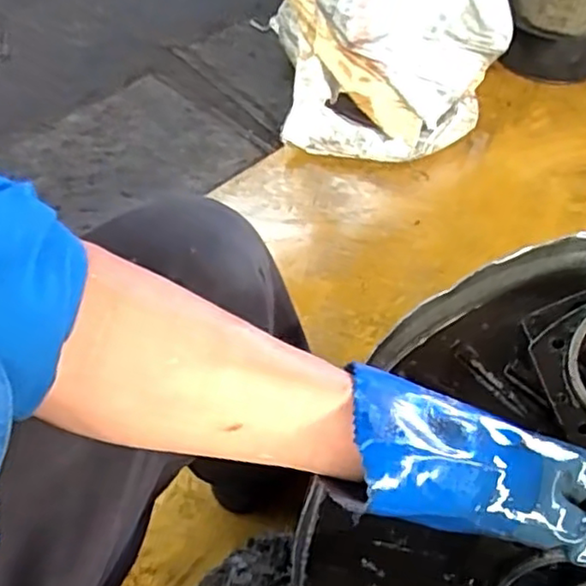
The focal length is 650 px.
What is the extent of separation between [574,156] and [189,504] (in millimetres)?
922

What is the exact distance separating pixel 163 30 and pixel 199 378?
1.388 m

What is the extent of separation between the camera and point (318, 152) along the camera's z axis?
4.266ft

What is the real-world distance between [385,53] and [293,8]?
0.226 m

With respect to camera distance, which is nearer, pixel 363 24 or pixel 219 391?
pixel 219 391

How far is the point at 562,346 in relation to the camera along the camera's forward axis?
504 mm

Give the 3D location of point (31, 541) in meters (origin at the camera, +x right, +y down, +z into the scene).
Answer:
(-0.161, 0.156, 0.418)

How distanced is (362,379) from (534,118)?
110.1cm

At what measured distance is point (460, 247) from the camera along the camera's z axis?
1121mm

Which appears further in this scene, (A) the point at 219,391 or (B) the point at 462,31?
(B) the point at 462,31

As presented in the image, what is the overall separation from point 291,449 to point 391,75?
1.046m

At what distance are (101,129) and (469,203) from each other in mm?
731

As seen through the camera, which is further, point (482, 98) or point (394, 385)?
point (482, 98)

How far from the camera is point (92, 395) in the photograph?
0.358 metres

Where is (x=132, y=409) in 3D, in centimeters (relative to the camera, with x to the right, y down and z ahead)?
(-8.5, 6.4, 36.3)

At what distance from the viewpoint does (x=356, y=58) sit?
129.0 cm

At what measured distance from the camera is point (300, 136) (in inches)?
51.55

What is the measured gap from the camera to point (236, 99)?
1440mm

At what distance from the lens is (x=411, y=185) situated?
125.4 centimetres

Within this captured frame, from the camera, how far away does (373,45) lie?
125.5cm

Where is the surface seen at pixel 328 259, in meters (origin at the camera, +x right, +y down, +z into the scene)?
(0.067, -0.056, 1.163)

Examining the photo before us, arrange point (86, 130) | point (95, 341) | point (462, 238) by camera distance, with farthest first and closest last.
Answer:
point (86, 130), point (462, 238), point (95, 341)

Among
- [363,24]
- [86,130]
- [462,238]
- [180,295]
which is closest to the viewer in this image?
[180,295]
